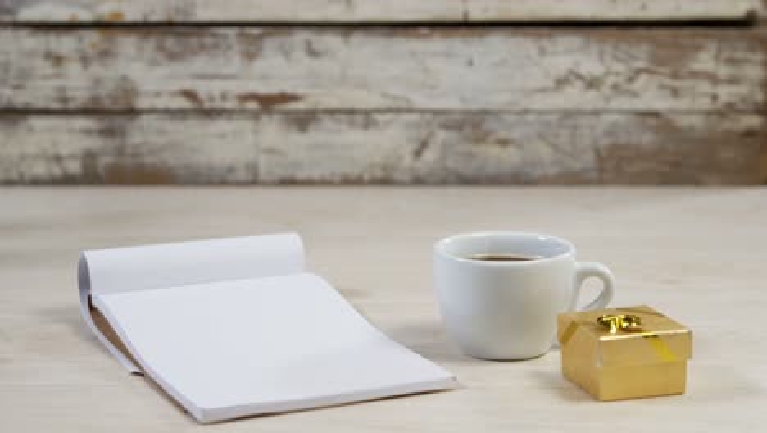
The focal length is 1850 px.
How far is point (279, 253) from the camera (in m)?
1.256
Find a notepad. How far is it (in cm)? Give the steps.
Position in the image: (243, 328)
Opposite edges: (79, 279), (453, 384)
Span in the image = √((453 − 79)² + (384 − 279)²) = 388 px
Real span ≈ 23.9 cm
Depth = focal length × real span / span in the image = 1850 × 23.9 / 388 = 114.0 cm
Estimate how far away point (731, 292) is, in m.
1.276
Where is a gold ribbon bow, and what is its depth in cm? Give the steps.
Position in the image: (620, 322)
Opposite edges: (597, 320), (641, 323)
Span in the image = √((641 − 597)² + (323 − 320)²) = 44 px
Real span ≈ 2.5 cm
Depth = focal length × real span / span in the image = 1850 × 2.5 / 44 = 105.1 cm
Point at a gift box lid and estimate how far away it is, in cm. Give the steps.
Position in the image: (625, 337)
Opposite edges: (558, 330), (690, 341)
Span in the image = √((690 − 558)² + (341 − 330)²) = 132 px
Real span ≈ 7.4 cm
Depth = focal length × real span / span in the image = 1850 × 7.4 / 132 = 103.7 cm
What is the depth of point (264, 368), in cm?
107.3
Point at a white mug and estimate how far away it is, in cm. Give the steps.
Position in the image: (510, 291)
Opposite edges: (438, 296), (613, 282)
Span in the image = √((613 − 438)² + (296 − 282)²) = 176 px
Real span ≈ 10.4 cm
Depth = focal length × real span / span in the image = 1850 × 10.4 / 176 = 109.3 cm
